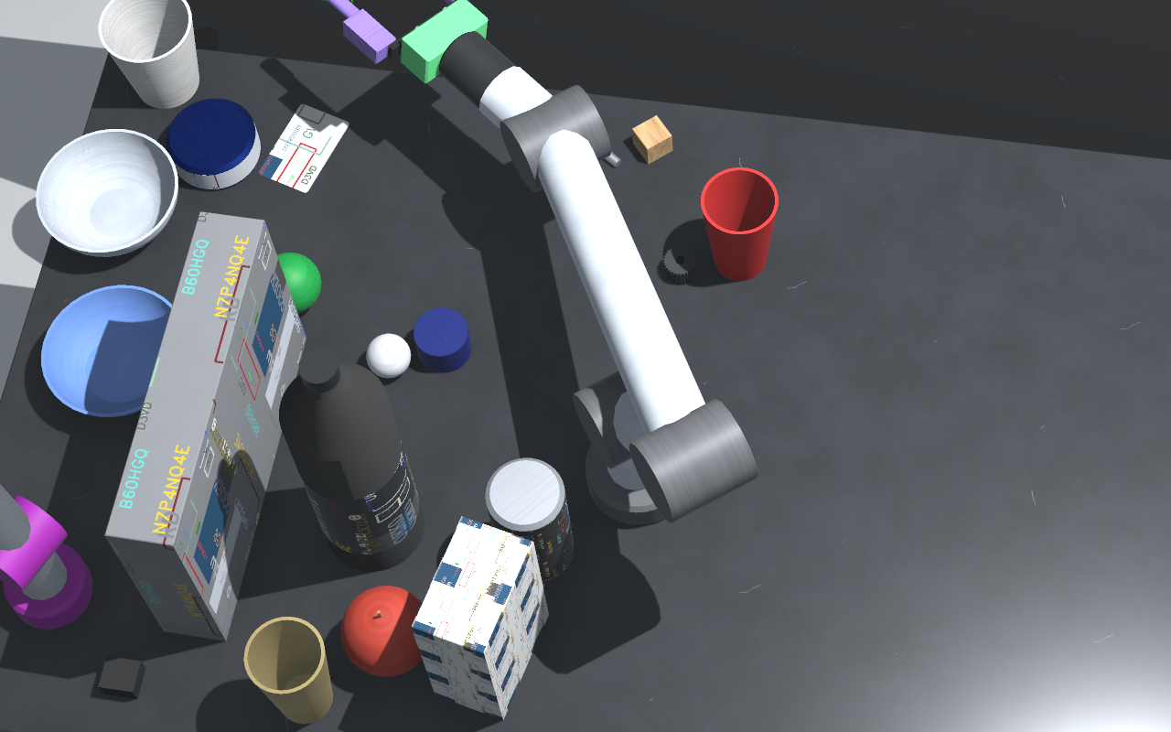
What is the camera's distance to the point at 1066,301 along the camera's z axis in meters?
2.185

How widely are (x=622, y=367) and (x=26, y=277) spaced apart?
1.379m

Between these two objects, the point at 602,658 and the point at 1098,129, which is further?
the point at 1098,129

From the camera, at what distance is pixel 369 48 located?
216.5cm

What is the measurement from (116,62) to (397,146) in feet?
0.896

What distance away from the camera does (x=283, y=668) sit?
2.043 meters

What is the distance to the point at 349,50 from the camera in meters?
2.566

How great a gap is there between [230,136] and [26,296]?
89.0cm

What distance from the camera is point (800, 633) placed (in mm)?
2059

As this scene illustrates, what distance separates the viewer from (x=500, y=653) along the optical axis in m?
1.951

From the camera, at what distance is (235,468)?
2.042 m

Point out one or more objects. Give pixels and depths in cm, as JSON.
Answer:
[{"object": "block", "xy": [122, 677], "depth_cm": 206.0}, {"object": "can", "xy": [532, 511], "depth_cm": 199.2}]

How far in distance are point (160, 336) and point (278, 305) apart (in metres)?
0.166

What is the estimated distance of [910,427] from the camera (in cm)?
213.9

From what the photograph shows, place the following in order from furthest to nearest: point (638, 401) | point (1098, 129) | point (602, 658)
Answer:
1. point (1098, 129)
2. point (602, 658)
3. point (638, 401)

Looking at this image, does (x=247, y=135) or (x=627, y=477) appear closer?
(x=627, y=477)

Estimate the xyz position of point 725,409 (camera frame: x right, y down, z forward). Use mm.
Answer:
(107, 33, 1852)

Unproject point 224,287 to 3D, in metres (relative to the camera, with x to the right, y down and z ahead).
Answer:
(-0.297, -0.064, 1.997)
